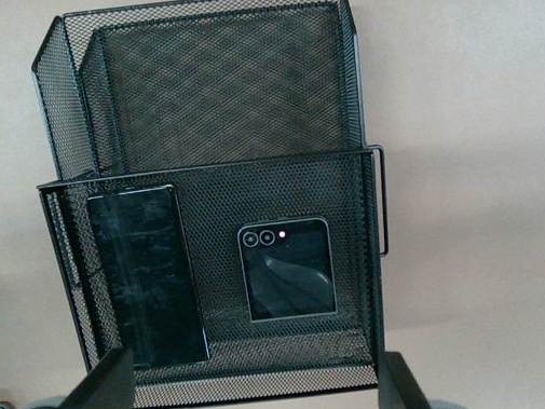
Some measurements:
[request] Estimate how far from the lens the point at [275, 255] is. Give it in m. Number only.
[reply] 0.333
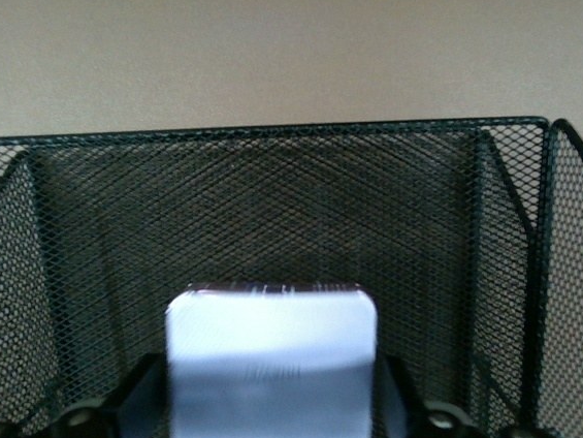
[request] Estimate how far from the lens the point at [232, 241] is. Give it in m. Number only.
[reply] 0.225
